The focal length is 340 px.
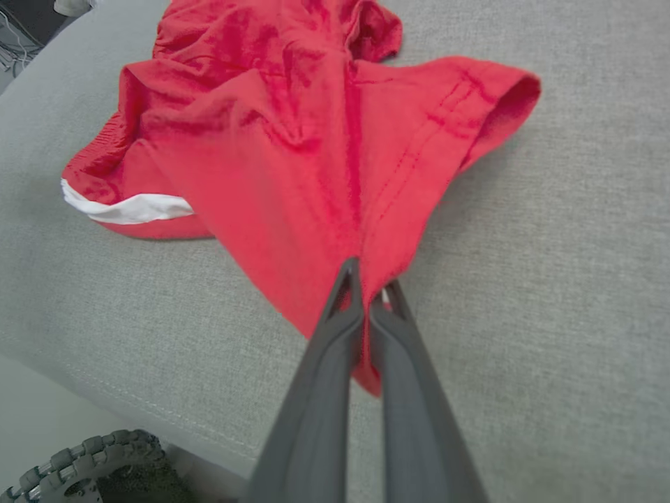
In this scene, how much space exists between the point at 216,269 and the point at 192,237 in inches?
1.18

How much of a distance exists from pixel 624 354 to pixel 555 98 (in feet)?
0.413

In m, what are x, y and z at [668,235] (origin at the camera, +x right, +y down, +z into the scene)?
(0.136, -0.006, 0.123)

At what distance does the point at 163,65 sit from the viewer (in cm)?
23.1

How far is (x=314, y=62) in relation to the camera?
0.602 ft

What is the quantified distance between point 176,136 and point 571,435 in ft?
0.844

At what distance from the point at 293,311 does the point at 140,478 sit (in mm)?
463

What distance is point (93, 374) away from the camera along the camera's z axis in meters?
0.220

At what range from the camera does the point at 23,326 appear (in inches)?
10.18

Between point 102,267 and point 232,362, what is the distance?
0.126 meters

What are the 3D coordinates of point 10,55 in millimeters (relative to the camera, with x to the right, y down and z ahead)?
(-1495, -902, 1626)

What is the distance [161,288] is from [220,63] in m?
0.148

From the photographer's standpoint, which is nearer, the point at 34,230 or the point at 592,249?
the point at 592,249

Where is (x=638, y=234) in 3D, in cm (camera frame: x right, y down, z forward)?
(12.5, -0.7, 12.7)

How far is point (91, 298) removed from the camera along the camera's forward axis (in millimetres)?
239

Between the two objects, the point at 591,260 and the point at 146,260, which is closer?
the point at 591,260

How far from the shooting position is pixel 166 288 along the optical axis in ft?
0.710

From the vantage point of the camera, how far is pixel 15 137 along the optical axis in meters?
0.367

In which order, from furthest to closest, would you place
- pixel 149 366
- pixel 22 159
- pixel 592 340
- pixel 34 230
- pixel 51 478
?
pixel 51 478, pixel 22 159, pixel 34 230, pixel 149 366, pixel 592 340

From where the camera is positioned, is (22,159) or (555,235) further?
(22,159)

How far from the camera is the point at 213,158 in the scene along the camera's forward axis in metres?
0.208

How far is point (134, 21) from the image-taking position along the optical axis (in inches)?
16.10

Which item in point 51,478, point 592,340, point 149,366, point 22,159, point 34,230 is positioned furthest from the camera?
point 51,478
